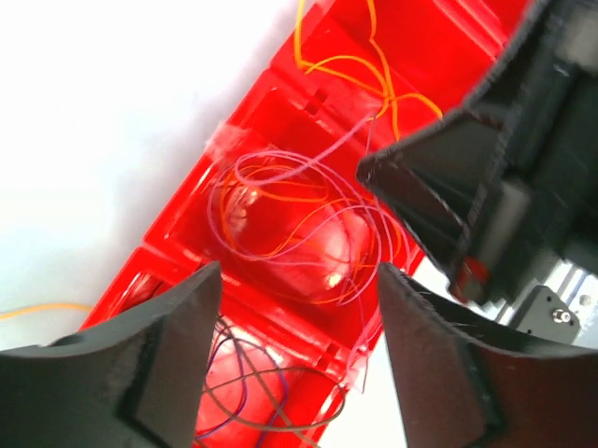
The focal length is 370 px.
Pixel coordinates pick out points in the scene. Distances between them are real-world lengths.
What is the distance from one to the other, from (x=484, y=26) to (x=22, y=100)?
31.6 cm

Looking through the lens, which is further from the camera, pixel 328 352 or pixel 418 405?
pixel 328 352

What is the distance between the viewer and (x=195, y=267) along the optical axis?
0.194 metres

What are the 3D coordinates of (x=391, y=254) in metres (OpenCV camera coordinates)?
(0.070, 0.021, 0.285)

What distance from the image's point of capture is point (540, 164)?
9.9cm

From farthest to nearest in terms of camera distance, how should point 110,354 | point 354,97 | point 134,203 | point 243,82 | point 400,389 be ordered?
point 354,97 > point 243,82 > point 134,203 > point 400,389 > point 110,354

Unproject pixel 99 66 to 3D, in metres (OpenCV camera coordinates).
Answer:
(-0.140, -0.111, 0.250)

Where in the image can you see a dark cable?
[271,422]

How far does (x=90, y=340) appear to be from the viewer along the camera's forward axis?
0.239 feet

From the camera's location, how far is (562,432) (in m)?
0.049

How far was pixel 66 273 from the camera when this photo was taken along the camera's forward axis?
0.799 ft

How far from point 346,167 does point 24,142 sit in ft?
0.697

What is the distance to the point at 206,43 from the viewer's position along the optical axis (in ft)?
0.892

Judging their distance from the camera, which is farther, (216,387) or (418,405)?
(216,387)

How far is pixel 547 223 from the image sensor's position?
9.8 cm

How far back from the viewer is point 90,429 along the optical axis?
2.43 inches

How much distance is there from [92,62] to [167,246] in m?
0.156
